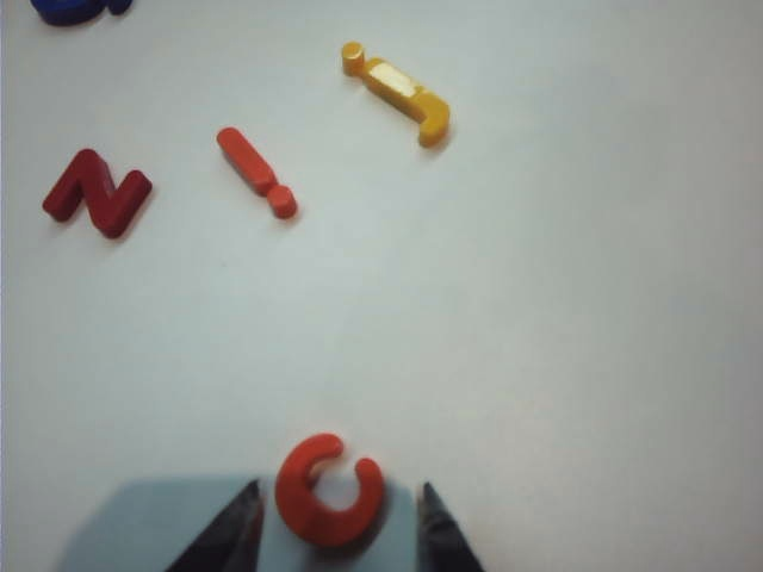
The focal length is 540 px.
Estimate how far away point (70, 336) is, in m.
0.140
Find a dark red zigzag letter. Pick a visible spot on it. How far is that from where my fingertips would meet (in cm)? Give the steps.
Where the fingertips would meet: pixel (338, 504), depth ~ 9.5 cm
Dark red zigzag letter: pixel (86, 179), depth ~ 15.1 cm
Ahead = object depth - fingertip depth = 15.1 - 9.5 = 5.6 cm
Right of the fingertips ~ -7.5 cm
Down from the fingertips ~ -6.8 cm
Straight-line distance = sqrt(ahead**2 + right**2 + down**2) = sqrt(5.6**2 + (-7.5)**2 + (-6.8)**2) = 11.6 cm
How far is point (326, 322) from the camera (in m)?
0.139
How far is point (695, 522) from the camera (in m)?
0.119
